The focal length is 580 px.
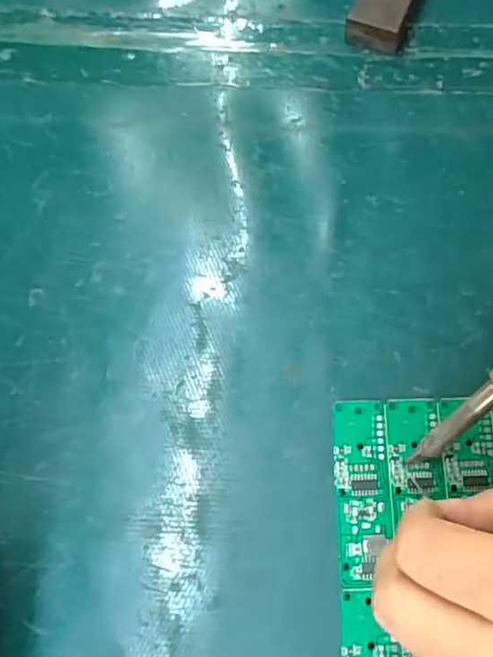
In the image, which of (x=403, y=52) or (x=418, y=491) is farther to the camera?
(x=403, y=52)

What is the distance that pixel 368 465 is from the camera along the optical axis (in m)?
0.22

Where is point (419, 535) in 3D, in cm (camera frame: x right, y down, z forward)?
(5.0, 5.9, 16.2)

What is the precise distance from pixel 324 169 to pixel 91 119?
0.12m

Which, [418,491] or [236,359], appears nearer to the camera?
[418,491]

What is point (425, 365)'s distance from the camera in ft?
0.81

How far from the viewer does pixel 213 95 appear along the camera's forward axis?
12.16 inches

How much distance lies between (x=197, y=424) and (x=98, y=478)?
0.04 meters

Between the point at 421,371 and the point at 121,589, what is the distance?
0.15 m

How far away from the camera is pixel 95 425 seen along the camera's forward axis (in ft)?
0.83

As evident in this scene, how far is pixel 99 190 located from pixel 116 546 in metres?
0.17

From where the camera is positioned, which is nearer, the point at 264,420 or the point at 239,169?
the point at 264,420

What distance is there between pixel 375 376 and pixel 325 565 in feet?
0.26

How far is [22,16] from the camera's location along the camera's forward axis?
1.126 ft

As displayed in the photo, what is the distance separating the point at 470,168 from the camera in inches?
11.03

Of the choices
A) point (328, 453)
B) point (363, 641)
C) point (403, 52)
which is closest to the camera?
point (363, 641)

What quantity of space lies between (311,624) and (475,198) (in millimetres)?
203

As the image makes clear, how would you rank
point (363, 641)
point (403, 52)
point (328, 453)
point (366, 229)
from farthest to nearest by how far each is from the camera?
point (403, 52) → point (366, 229) → point (328, 453) → point (363, 641)

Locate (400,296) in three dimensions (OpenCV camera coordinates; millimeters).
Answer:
(72, -15, 261)

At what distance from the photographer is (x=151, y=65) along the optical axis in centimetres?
32.1

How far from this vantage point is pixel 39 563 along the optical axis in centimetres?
23.8

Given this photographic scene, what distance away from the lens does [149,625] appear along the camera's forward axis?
224 millimetres

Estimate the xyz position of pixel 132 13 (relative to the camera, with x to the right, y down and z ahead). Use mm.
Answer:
(-61, -176, 335)
